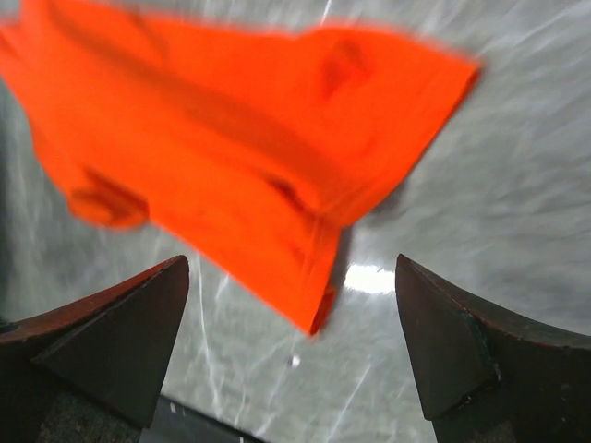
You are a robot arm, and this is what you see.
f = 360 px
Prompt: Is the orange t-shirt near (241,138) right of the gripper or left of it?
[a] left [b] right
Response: a

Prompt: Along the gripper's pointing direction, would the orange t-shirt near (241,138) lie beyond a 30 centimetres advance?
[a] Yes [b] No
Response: b

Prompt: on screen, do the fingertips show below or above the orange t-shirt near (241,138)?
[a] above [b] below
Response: b

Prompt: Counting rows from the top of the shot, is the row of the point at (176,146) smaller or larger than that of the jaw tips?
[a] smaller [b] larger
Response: a

